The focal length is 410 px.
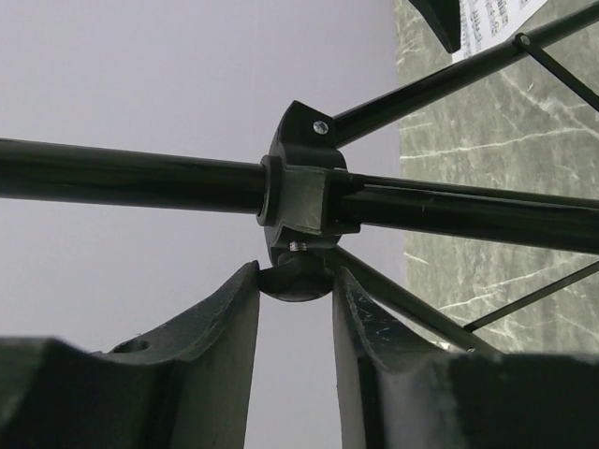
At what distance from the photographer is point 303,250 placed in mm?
143

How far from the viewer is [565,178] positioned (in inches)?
13.49

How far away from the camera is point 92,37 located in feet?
1.767

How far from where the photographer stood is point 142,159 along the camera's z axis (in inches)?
5.30

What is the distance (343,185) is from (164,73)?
514 millimetres

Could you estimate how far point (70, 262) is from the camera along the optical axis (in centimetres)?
50.5

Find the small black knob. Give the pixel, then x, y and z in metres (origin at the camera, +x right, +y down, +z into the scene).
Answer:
(294, 288), at (-0.002, 0.022, 0.138)

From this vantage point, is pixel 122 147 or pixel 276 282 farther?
pixel 122 147

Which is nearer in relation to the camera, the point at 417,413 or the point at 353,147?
the point at 417,413

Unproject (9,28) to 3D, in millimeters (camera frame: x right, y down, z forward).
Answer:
(-360, -244, 513)

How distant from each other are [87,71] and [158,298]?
0.309 m

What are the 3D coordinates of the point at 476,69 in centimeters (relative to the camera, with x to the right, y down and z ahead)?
(9.1, -8.0, 20.4)

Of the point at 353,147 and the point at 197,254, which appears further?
the point at 353,147

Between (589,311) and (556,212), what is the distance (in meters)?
0.268

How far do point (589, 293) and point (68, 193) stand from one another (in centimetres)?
36.5

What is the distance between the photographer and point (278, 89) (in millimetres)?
605

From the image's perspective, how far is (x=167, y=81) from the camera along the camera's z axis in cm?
55.9

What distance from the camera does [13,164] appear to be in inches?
4.71
